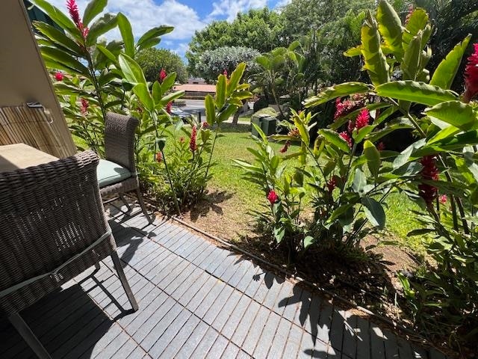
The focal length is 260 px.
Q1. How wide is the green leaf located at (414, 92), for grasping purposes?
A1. 8.7 cm

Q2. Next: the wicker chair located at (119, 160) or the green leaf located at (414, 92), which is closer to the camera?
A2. The green leaf

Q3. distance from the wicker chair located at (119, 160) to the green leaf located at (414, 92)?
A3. 226.8 cm

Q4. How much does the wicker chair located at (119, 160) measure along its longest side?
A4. 85.7 cm

